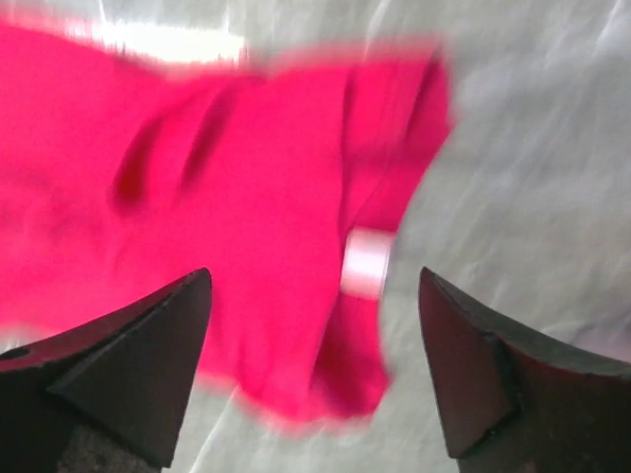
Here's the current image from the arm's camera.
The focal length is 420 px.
I'd like the distance from the camera to the spot at 449,83. In millimetres, please.
229 millimeters

is the shirt near 192,198 further away than 400 millimeters from cam
Reply YES or NO.
NO

Compute the depth of the spot at 401,259 in camera coordinates. In millimetres, please.
270 millimeters

Distance of the spot at 577,36 from the lens? In millimetres, please.
219 millimeters

Is the spot at 62,290 farther from the camera than the spot at 299,414, or is it the other way around?
The spot at 299,414

